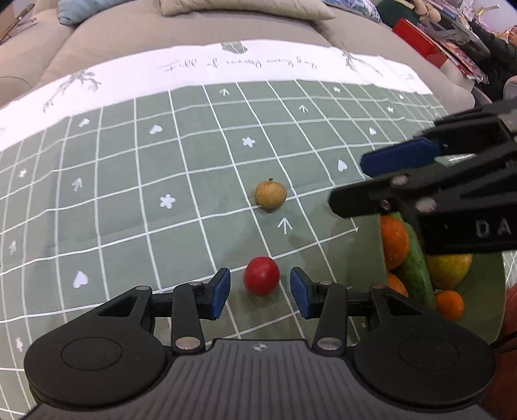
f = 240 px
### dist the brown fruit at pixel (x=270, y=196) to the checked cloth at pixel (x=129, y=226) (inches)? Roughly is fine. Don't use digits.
Five inches

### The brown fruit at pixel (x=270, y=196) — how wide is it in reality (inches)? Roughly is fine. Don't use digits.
One inch

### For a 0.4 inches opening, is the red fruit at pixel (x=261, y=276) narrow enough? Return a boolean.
False

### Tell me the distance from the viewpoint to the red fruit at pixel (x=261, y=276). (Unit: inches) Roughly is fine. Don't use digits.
Seven inches

